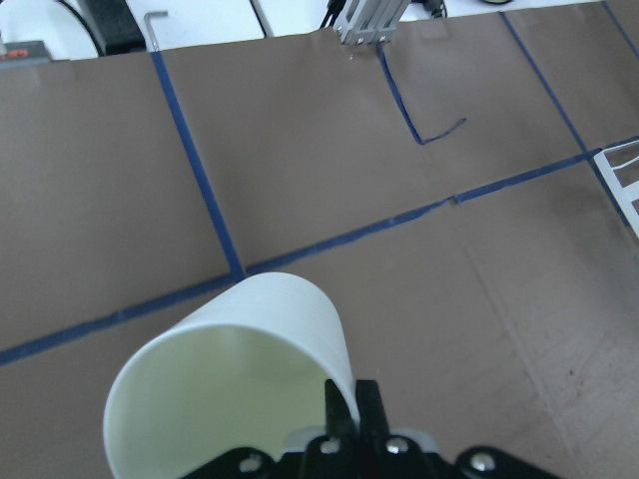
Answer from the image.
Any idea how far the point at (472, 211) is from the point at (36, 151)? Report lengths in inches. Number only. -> 16.8
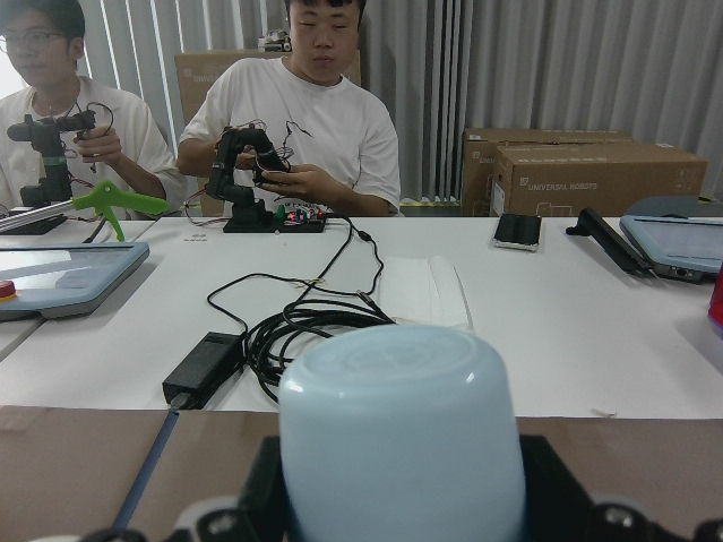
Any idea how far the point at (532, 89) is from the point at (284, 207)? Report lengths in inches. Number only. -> 97.4
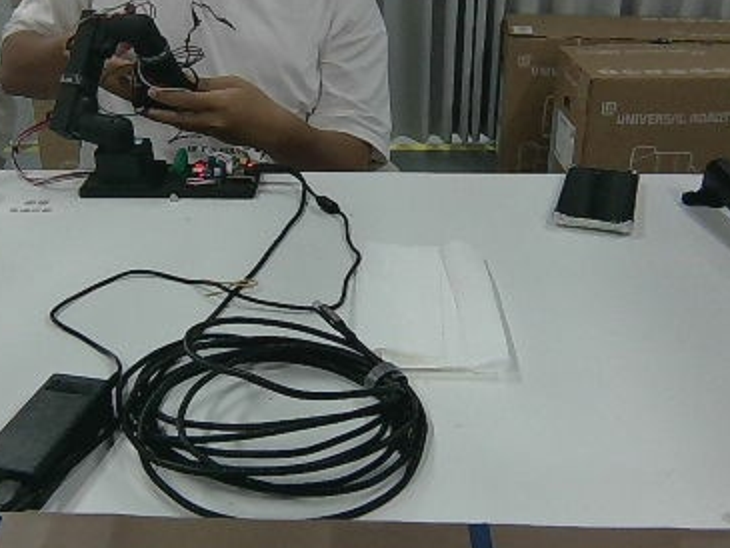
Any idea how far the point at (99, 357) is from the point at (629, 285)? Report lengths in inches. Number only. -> 18.4
